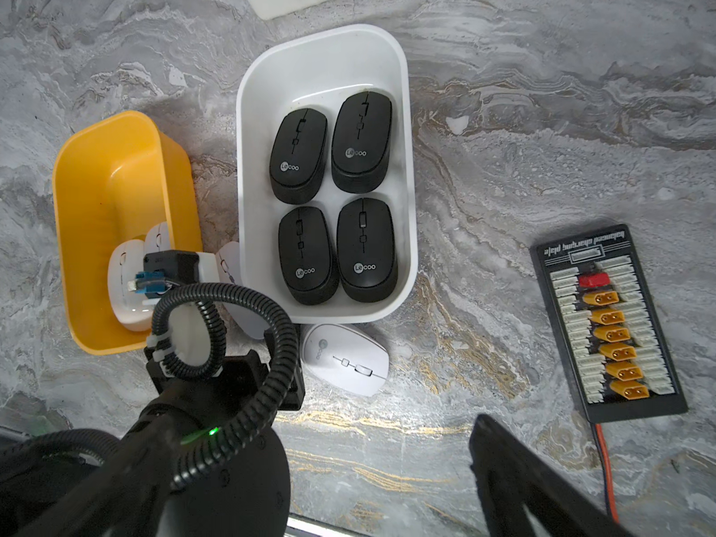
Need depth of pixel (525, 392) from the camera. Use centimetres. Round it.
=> 30 centimetres
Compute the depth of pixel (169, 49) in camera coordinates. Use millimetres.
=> 370 millimetres
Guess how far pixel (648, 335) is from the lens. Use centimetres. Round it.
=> 27 centimetres
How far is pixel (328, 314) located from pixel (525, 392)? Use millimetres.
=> 195 millimetres
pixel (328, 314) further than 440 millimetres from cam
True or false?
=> false
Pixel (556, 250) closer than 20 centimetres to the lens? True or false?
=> false
